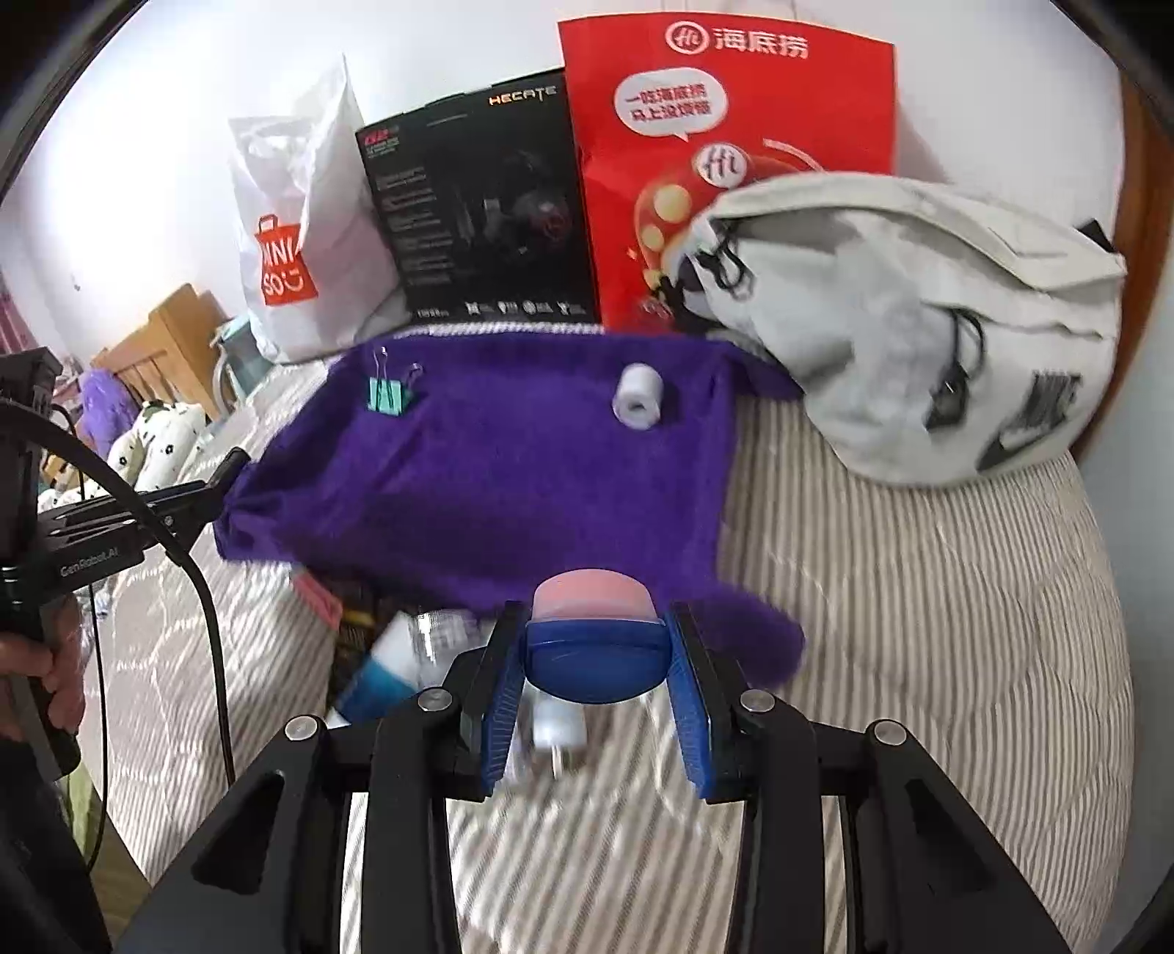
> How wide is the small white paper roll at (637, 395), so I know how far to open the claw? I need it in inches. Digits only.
1.1
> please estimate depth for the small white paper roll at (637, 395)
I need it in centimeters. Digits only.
27.7
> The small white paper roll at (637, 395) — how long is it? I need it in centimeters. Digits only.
4.3
